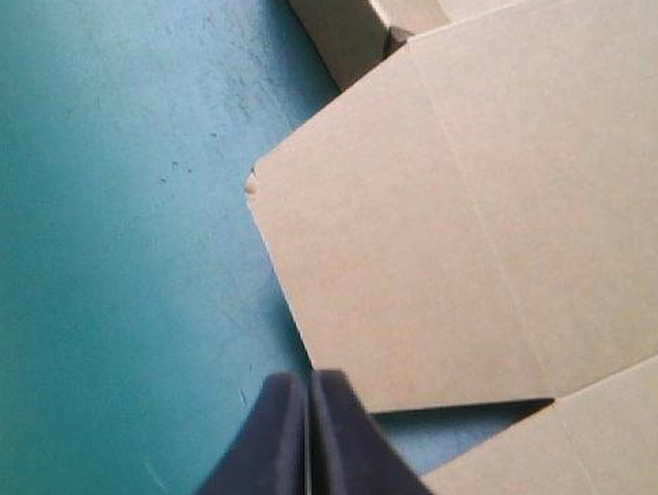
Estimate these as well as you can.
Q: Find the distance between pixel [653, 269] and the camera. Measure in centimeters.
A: Seen from the camera, pixel [653, 269] lies at a depth of 28.8 centimeters.
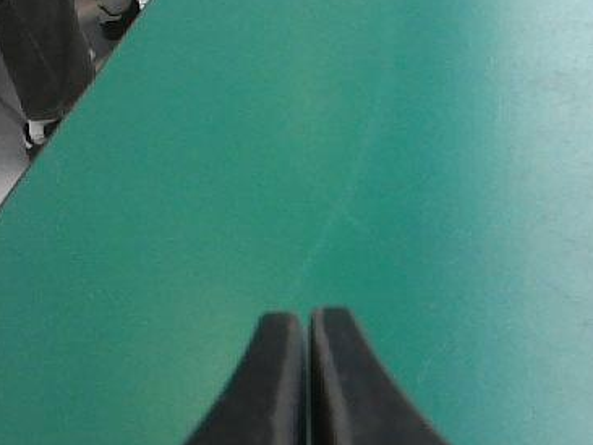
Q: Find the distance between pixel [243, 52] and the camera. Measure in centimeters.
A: Seen from the camera, pixel [243, 52] lies at a depth of 53.4 centimeters.
